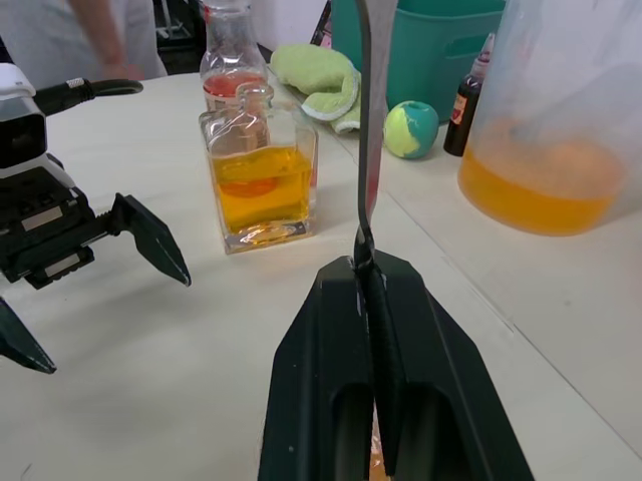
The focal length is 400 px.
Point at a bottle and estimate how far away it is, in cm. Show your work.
Pixel: (466, 99)
Opposite edges: (451, 153), (480, 52)
Apparent span = √((480 − 451)² + (153 − 52)²) = 105 px
Real span ≈ 11.9 cm
Depth = focal length × real span ÷ apparent span = 400 × 11.9 ÷ 105 = 45.3 cm
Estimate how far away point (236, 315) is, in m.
0.310
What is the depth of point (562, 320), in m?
0.320
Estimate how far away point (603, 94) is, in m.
0.306
